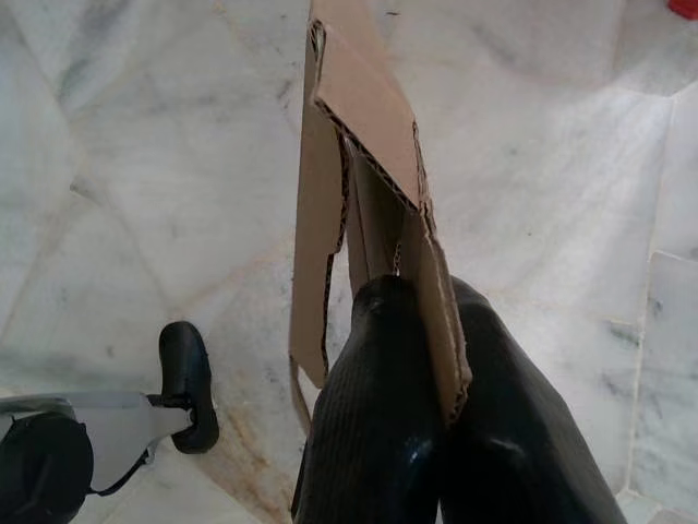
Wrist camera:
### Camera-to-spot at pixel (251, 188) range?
Looks like 0.691 m.

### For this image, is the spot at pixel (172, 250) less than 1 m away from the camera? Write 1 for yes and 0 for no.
1

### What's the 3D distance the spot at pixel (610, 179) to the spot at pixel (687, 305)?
That's roughly 0.202 m.

